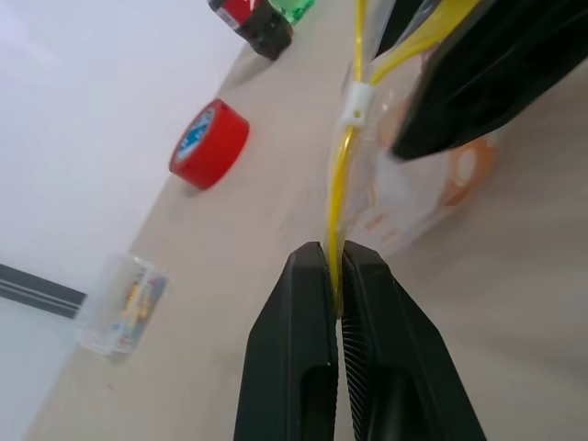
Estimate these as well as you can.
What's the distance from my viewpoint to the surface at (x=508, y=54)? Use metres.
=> 0.080
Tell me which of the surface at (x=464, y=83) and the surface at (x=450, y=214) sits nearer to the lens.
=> surface at (x=464, y=83)
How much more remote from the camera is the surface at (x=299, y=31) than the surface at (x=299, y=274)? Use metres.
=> 0.416
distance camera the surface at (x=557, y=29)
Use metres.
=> 0.074
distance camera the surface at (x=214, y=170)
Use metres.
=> 0.427
